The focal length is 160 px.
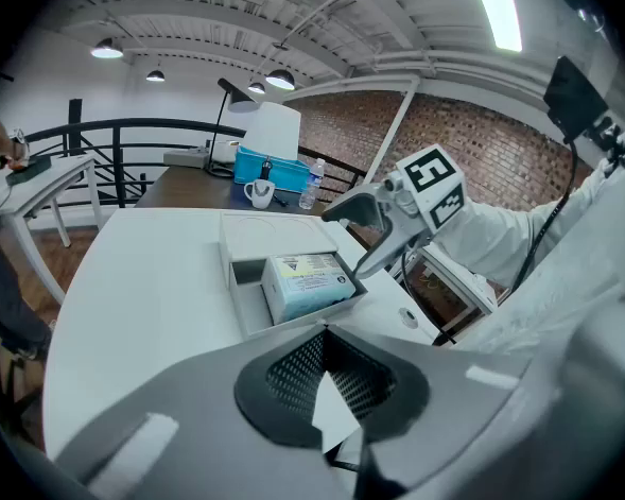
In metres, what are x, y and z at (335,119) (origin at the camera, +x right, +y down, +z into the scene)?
(0.435, -2.527, 2.580)

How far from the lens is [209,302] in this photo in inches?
9.35

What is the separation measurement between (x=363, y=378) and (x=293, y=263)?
200mm

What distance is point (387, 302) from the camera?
40.4 cm

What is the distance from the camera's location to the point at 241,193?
60.5 cm

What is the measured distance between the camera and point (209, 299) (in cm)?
24.1

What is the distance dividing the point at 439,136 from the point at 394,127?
654 mm

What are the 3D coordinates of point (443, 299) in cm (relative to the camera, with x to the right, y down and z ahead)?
(161.0, 61.5, 159.3)

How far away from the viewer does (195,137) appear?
2.823m

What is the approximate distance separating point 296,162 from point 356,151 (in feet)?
6.482

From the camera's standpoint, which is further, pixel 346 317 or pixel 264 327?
pixel 346 317

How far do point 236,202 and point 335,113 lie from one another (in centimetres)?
329.9

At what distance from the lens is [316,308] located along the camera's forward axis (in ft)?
0.816

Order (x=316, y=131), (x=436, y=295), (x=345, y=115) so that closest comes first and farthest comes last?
(x=436, y=295)
(x=345, y=115)
(x=316, y=131)

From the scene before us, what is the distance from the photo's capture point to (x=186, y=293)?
0.229m

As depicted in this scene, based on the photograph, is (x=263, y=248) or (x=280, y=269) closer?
(x=280, y=269)

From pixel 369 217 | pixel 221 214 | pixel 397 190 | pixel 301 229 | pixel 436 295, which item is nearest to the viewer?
pixel 397 190

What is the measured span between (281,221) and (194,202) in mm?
326

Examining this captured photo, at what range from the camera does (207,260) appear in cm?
30.0

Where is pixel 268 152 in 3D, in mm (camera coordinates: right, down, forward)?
(-140, -313, 460)

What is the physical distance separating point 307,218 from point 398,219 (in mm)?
293

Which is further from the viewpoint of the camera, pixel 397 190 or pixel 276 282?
pixel 276 282

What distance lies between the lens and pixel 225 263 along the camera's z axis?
0.269 metres
